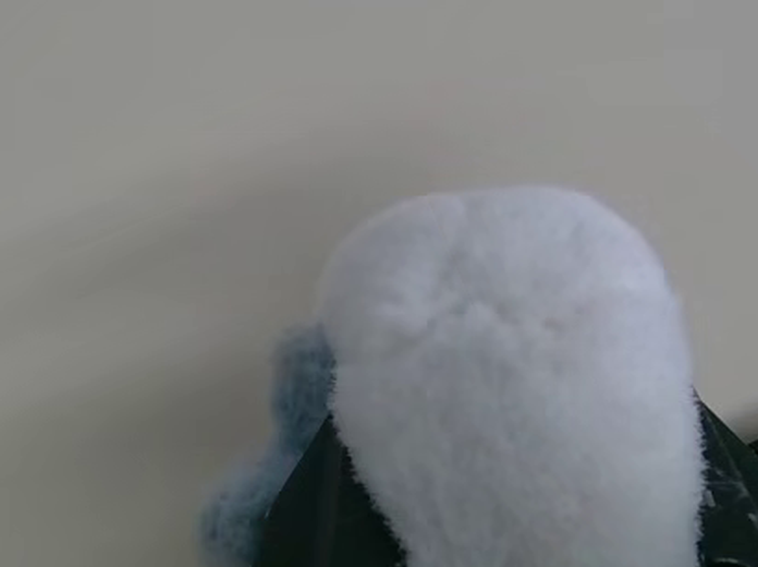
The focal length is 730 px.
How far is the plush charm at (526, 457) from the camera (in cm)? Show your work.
Physical size ≈ 3.2 cm
Edge pixels: (365, 485), (698, 428)
Size in pixels = √((698 - 365)² + (485 - 428)²) = 338 px
Distance from the camera = focal length · physical size / size in pixels = 730 · 3.2 / 338 = 6.9 cm
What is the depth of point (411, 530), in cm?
6.5
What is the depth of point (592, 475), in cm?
6.2
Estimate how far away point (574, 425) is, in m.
0.06
